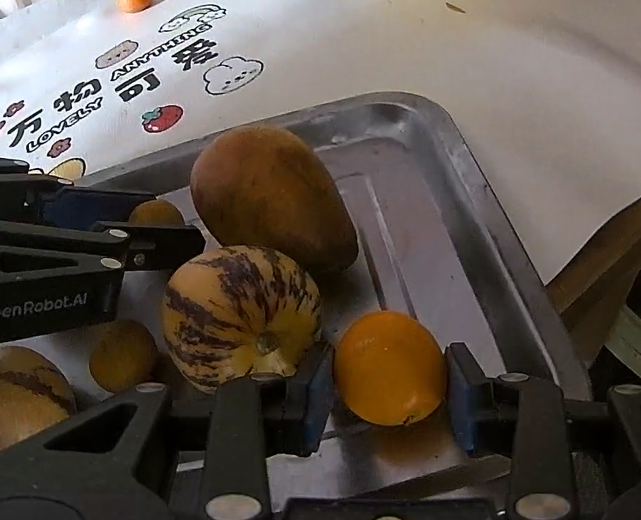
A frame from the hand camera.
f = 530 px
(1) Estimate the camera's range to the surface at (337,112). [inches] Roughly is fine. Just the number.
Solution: 10
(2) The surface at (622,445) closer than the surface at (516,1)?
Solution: Yes.
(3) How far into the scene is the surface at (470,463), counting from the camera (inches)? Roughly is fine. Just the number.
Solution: 6
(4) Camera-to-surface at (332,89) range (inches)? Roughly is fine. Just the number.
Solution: 12
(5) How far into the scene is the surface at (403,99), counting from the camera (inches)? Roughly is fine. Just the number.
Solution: 10
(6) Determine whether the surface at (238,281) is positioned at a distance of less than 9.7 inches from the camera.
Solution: Yes.
